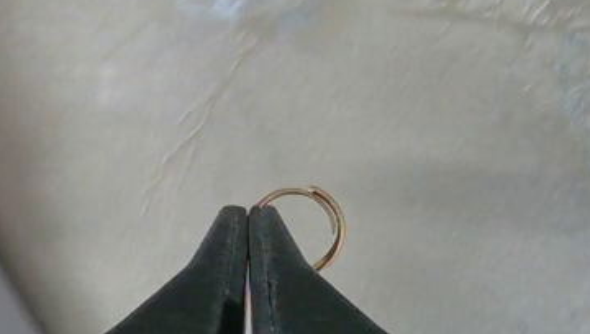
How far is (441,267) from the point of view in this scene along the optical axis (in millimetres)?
213

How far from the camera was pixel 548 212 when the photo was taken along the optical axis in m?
0.21

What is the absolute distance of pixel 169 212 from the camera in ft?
0.71

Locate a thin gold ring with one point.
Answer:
(307, 223)

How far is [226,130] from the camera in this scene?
212 millimetres

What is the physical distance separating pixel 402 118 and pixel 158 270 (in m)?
0.09

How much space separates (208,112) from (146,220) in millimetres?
39

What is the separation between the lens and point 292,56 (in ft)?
0.68

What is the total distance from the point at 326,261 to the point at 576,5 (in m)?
0.10

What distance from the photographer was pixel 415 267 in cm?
21.4

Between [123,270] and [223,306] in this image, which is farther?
[123,270]

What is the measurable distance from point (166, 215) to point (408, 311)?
0.08m

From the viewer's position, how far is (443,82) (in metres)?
0.21

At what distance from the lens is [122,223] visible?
0.718 feet

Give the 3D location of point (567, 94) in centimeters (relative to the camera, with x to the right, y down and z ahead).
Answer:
(7.6, -2.1, 20.4)

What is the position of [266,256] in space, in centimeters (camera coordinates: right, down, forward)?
(-0.5, 1.4, 11.1)

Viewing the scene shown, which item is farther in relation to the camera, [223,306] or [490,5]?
[490,5]
